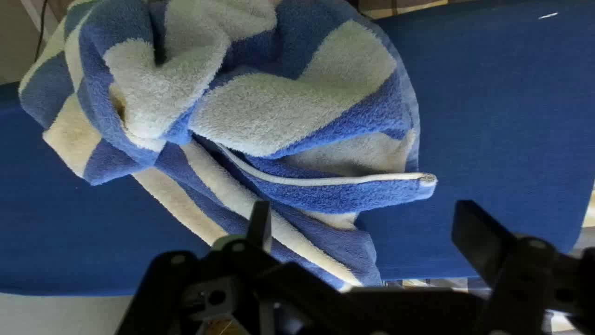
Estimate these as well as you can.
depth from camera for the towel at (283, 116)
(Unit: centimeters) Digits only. 27.0
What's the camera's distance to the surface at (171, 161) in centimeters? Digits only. 33.0
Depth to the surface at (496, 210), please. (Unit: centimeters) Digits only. 40.9
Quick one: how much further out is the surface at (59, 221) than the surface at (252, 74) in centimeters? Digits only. 24.1
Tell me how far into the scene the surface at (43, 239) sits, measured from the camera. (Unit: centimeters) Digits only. 53.5
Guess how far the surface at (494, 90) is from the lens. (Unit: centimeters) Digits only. 33.3
